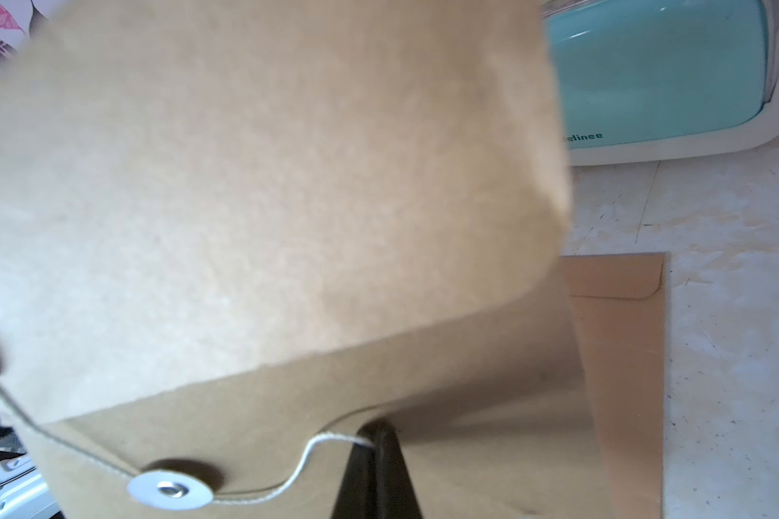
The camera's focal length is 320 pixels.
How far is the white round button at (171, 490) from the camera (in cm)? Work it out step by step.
Real span ≈ 2.6 cm
Endpoints: (128, 484), (212, 496)
Apparent span = √((212 − 128)² + (496 − 484)²) = 85 px
Depth = focal length × real span ÷ apparent span = 320 × 2.6 ÷ 85 = 9.8 cm
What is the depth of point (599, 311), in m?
0.343
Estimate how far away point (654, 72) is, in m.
0.251
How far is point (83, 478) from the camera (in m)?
0.103
